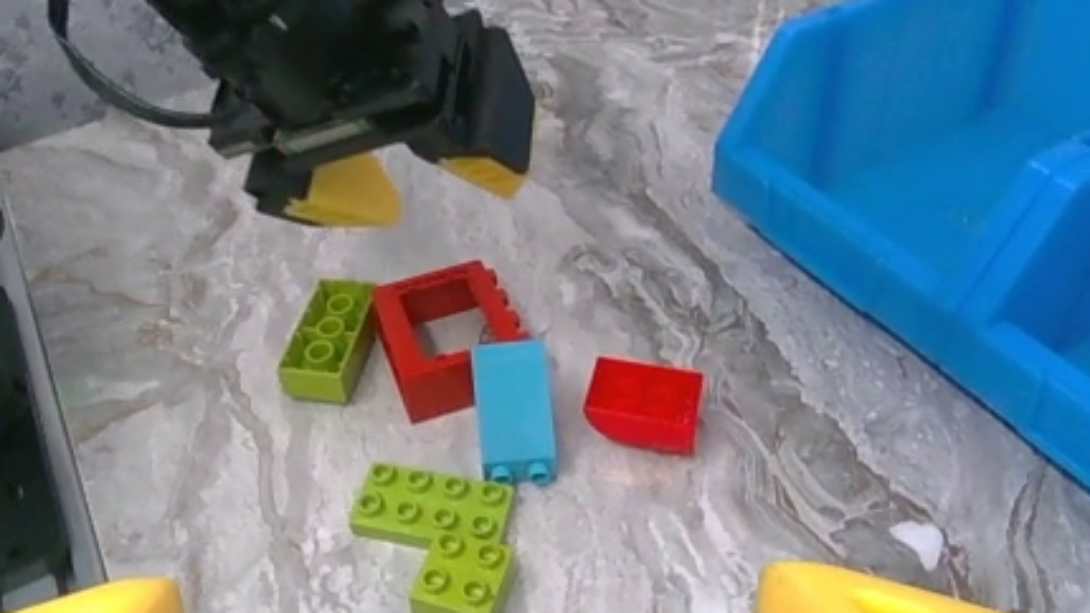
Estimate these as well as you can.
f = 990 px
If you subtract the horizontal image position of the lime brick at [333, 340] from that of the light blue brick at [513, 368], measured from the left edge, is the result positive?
yes
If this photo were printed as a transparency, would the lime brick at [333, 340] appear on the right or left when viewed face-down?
right
